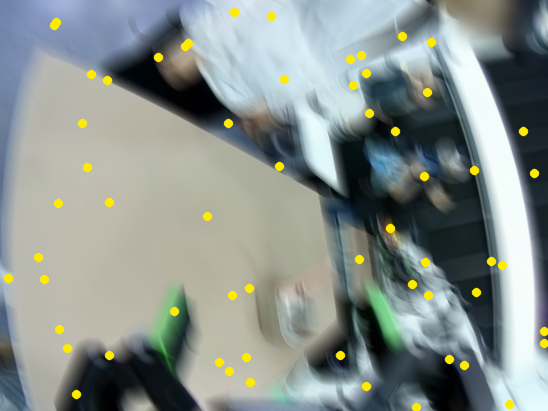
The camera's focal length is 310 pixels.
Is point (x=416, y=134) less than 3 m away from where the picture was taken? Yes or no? no
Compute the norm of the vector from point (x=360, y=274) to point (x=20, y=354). ~2.27 m
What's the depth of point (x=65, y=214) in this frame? ~0.31 m
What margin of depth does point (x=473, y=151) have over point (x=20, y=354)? ~3.70 m
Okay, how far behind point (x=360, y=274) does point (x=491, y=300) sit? ~1.34 m
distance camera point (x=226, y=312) ~0.56 m
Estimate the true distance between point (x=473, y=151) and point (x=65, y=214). ~4.91 m
